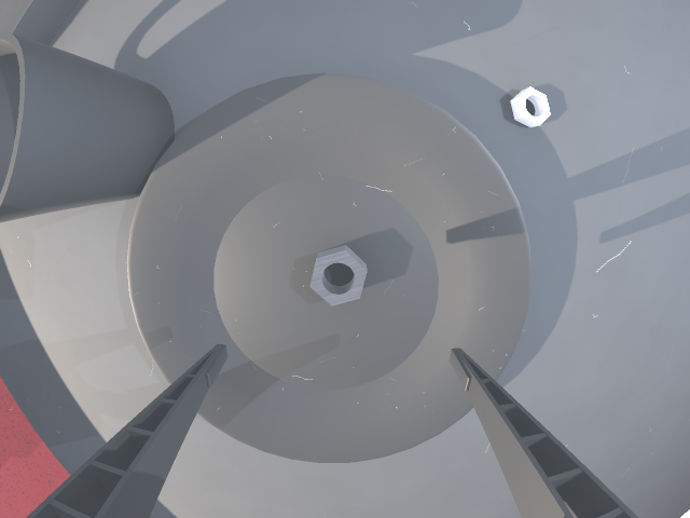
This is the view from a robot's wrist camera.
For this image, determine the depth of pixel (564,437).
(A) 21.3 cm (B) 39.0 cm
A
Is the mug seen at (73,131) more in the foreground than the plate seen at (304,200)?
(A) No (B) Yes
B
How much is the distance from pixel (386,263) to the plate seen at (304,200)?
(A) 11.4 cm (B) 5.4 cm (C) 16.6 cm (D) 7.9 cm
B
